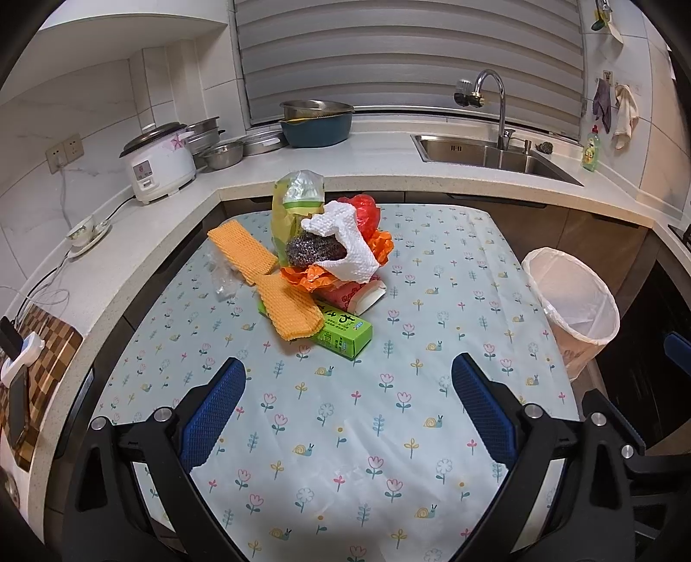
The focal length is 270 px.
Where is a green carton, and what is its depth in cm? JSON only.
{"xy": [345, 331], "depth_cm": 30.4}
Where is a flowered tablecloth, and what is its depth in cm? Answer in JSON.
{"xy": [388, 432], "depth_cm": 23.4}
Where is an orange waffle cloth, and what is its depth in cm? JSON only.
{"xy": [267, 285], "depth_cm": 36.2}
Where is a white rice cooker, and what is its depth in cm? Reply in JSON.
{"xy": [157, 166], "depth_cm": 60.3}
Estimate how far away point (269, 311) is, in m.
0.33
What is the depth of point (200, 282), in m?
0.46
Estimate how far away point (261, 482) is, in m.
0.20
